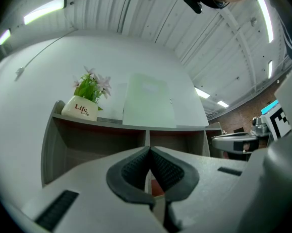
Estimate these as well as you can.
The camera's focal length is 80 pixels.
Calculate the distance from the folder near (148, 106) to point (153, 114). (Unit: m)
Around 0.041 m, point to point.
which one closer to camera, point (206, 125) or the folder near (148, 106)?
The folder near (148, 106) is the nearer one.
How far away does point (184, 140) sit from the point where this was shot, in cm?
Estimated at 43.0 cm.
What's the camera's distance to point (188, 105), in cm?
Approximately 57.5 cm.
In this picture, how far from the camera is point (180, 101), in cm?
Looks like 55.7 cm.
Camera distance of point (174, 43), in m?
Estimated at 1.042 m.
